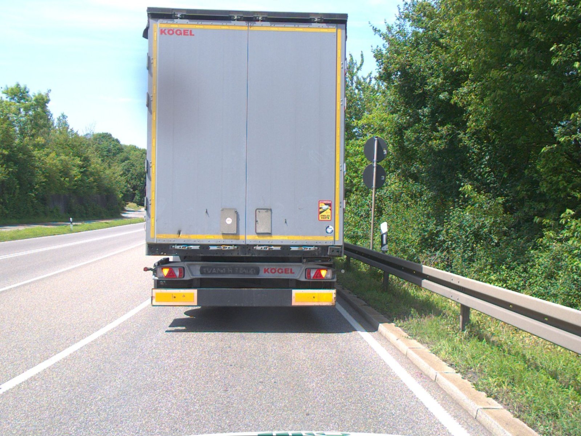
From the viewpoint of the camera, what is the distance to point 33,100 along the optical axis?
6375 cm

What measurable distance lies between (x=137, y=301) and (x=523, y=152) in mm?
9565

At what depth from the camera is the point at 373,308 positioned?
9.14 meters

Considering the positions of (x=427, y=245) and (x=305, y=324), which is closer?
(x=305, y=324)

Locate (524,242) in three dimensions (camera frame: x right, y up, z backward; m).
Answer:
(4.49, -0.45, -11.41)

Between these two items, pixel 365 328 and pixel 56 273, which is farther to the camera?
pixel 56 273

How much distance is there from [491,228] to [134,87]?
8.09 m

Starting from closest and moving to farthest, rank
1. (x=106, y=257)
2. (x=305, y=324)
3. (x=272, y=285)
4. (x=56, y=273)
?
(x=305, y=324), (x=272, y=285), (x=56, y=273), (x=106, y=257)

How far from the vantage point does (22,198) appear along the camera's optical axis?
55778 mm

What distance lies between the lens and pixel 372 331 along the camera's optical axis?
25.5 ft

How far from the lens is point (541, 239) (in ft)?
32.2

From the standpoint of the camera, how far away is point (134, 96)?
23.5 ft

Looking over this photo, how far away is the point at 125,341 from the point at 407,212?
1242cm

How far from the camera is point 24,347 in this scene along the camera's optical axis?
21.4 feet

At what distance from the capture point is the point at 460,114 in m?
14.1

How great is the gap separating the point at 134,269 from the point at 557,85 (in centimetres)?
1072

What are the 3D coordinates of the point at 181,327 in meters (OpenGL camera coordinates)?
(-1.46, -1.39, -7.81)

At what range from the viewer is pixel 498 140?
1361 centimetres

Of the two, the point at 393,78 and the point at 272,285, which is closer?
the point at 272,285

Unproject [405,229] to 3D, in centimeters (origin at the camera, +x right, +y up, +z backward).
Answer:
(296, -28, -1522)

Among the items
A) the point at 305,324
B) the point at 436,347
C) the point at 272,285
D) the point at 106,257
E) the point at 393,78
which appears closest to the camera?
the point at 436,347

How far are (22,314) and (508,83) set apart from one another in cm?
929

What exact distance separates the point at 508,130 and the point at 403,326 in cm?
711
